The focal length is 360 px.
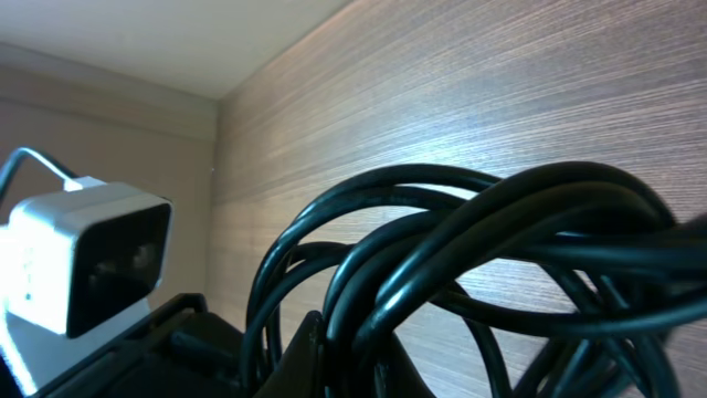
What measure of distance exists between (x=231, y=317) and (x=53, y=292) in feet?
2.293

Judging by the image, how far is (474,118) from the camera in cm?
34.4

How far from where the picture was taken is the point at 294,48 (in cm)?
63.8

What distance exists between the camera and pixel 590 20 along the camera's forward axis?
0.273 meters

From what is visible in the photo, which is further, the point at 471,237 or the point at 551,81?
the point at 551,81

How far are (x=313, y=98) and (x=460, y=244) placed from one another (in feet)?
1.751

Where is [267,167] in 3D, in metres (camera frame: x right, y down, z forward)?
(-0.154, -0.058, 0.676)

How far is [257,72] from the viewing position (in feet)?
2.467

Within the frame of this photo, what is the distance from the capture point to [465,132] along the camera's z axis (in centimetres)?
35.0

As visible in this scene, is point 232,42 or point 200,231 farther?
point 200,231

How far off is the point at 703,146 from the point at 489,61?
17.5cm

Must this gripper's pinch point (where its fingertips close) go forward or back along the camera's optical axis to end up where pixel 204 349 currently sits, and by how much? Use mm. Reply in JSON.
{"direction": "forward", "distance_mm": 53}

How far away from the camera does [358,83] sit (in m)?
0.488

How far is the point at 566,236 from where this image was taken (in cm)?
7.7

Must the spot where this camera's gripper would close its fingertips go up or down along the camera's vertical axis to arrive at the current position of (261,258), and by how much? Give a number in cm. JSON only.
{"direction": "down", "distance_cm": 7.6}

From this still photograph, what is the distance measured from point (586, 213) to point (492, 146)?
269 millimetres

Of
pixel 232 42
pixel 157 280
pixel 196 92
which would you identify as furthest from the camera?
pixel 196 92

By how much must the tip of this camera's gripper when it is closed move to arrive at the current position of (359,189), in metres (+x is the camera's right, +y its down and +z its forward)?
(0.003, -0.037, 0.011)

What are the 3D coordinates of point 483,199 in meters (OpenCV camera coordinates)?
(0.029, 0.000, 0.078)

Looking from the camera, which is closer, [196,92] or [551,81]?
[551,81]

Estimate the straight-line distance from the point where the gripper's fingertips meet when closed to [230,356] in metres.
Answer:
0.078

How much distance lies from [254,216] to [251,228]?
2.6 cm

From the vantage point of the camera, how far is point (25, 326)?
0.117 metres

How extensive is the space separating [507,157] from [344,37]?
324 mm

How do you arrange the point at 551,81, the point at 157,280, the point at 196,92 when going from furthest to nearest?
the point at 196,92 → the point at 551,81 → the point at 157,280

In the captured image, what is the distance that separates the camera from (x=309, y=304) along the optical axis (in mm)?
528

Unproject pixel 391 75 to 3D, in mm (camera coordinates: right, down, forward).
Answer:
(51, -150, 438)
